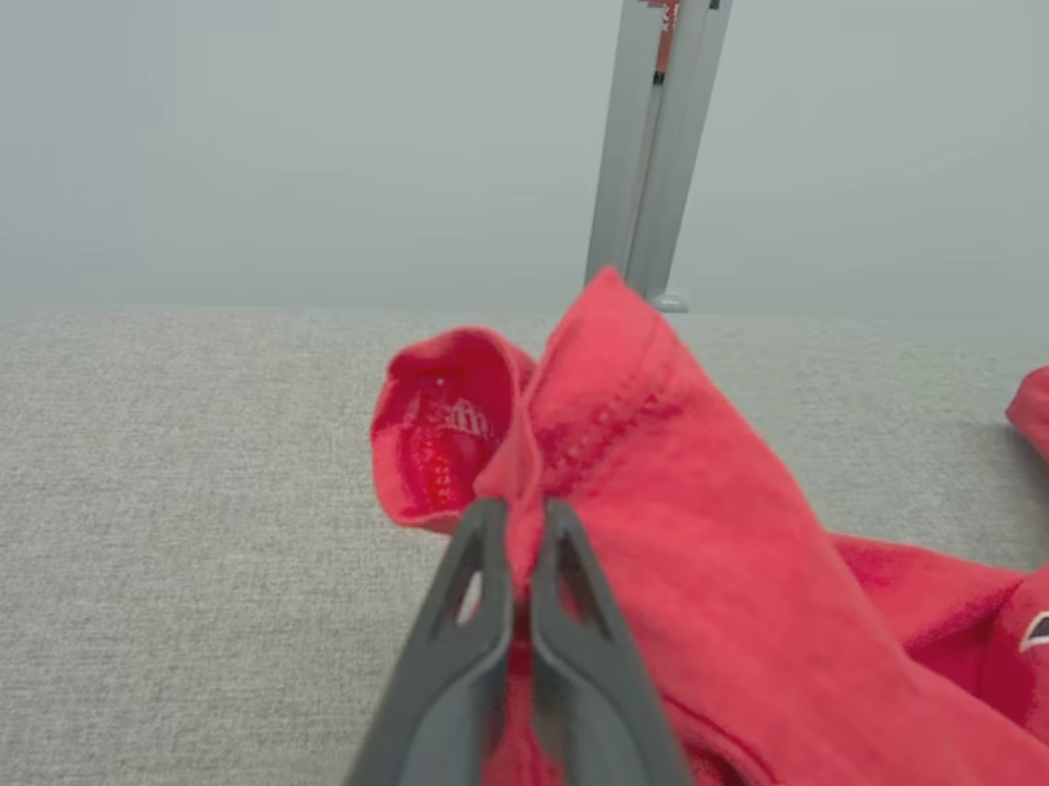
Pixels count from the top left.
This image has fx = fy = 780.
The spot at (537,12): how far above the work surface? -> 7.5cm.
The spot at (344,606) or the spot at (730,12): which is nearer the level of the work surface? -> The spot at (344,606).
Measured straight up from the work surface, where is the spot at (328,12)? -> 7.1cm.
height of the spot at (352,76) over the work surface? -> 2.9cm.
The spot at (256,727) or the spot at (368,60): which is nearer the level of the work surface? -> The spot at (256,727).
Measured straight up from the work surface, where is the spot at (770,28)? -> 7.2cm.
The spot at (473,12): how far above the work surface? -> 7.4cm.
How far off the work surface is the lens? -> 17.1cm.
